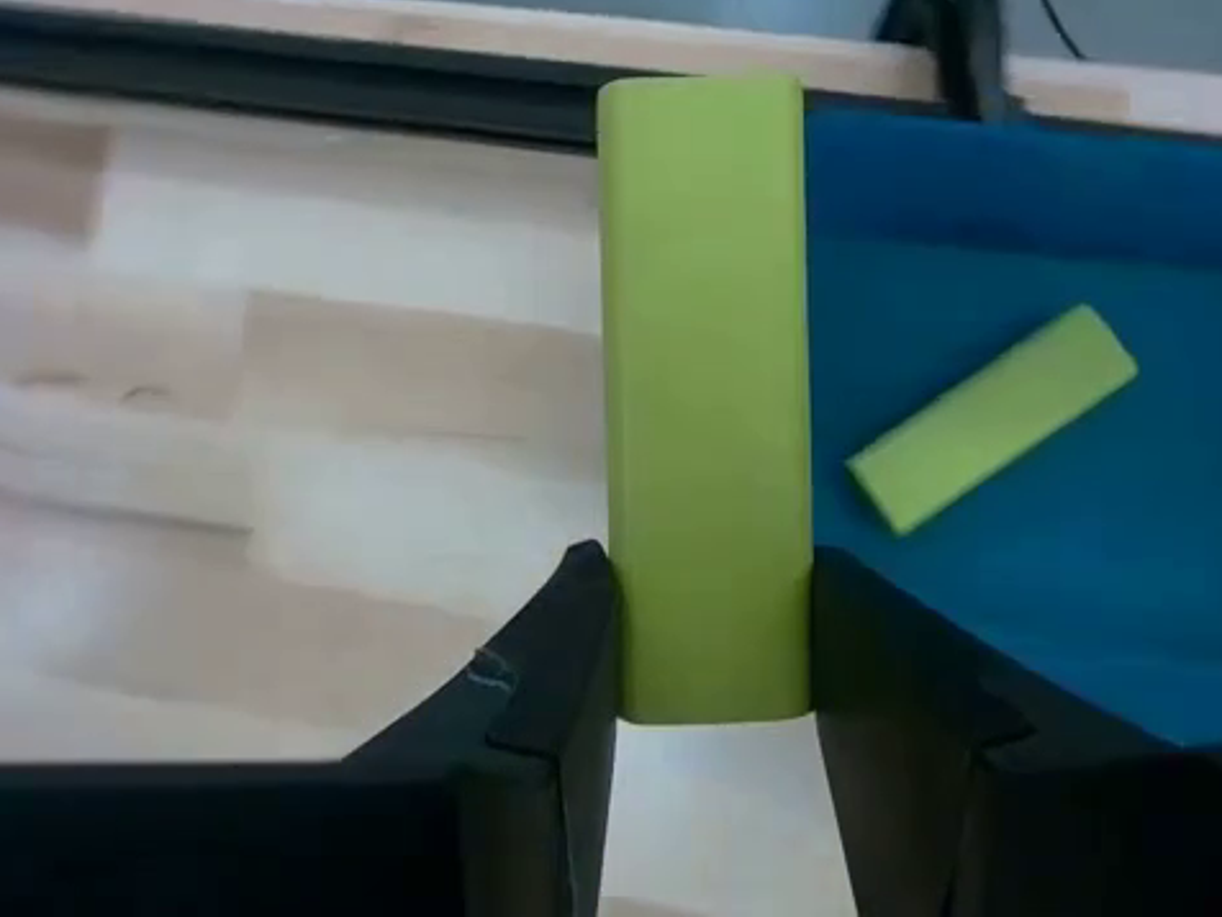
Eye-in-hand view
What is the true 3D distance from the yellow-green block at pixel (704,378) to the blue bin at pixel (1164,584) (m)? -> 0.195 meters
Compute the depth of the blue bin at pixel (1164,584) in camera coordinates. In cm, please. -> 22.8 centimeters
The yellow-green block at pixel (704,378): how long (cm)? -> 7.4 centimeters
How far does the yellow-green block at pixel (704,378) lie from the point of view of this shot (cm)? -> 9.6 centimeters
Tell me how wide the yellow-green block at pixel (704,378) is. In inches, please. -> 0.9 inches
